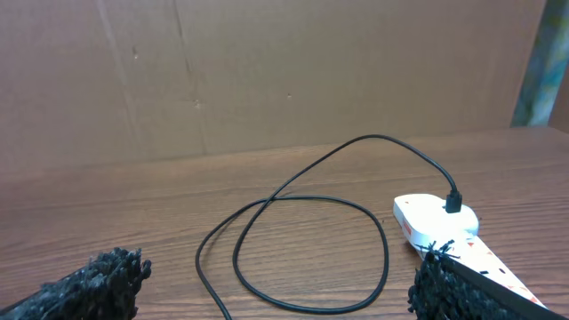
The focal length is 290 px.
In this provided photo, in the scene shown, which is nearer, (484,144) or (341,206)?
(341,206)

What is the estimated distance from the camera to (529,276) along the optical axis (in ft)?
0.940

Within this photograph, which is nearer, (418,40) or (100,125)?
(418,40)

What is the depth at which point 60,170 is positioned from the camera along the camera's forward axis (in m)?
0.663

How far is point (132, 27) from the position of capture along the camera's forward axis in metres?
0.538

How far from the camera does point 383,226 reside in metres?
0.377

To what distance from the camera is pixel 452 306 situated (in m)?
0.079

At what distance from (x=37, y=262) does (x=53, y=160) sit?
364mm

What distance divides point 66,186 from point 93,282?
645mm

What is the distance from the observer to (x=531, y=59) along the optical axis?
1.816 feet

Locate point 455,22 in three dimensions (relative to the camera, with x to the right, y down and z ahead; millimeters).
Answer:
(320, -251, 526)

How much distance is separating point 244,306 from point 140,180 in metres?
0.386

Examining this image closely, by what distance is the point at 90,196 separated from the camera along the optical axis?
0.532 metres

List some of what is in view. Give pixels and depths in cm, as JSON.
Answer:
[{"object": "cardboard wall", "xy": [266, 72], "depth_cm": 57.1}]

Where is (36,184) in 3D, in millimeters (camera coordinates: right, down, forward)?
(-520, 54, 606)

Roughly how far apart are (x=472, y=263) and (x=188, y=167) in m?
0.503

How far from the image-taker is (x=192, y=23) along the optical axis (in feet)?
1.753

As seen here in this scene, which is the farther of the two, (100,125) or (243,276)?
(100,125)
